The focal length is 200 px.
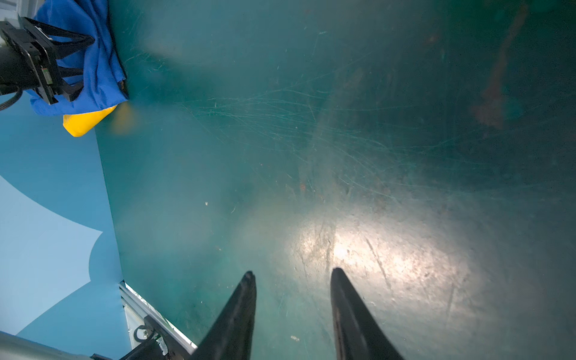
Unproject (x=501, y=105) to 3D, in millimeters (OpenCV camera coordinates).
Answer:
(114, -32, 108)

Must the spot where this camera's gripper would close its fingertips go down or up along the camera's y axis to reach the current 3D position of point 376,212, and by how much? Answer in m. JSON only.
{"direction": "up", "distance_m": 0.021}

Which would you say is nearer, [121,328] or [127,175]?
[127,175]

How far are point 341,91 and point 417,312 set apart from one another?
0.16 meters

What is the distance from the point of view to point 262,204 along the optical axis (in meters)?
0.22

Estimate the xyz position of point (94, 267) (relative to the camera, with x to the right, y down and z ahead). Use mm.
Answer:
(-547, 256, 567)

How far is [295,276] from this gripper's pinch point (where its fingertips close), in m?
0.12

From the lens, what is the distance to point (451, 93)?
0.12m

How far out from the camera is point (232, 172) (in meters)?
0.24

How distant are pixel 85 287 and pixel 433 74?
0.86 m

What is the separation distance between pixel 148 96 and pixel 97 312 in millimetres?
641

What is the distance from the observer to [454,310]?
13.3 cm

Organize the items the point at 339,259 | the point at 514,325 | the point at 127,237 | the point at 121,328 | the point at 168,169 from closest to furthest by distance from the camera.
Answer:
the point at 514,325 < the point at 339,259 < the point at 168,169 < the point at 127,237 < the point at 121,328

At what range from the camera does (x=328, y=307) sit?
0.19m

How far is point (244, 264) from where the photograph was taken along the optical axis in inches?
9.94

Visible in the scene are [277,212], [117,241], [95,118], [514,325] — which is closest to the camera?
[514,325]

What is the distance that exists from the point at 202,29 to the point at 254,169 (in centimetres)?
16.9

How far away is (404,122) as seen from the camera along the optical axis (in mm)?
135

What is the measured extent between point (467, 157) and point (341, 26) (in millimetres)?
118

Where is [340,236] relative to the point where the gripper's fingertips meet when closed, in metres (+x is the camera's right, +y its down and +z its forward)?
(0.045, 0.002, 0.078)

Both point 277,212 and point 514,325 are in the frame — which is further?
point 277,212

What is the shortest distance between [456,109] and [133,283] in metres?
0.74

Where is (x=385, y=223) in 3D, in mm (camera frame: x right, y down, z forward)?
(72, 37, 150)

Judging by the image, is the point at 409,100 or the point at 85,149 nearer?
the point at 409,100

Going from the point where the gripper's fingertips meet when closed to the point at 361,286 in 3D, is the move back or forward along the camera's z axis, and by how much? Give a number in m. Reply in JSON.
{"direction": "forward", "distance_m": 0.074}

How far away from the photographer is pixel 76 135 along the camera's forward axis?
0.43 metres

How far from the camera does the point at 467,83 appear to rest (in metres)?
0.12
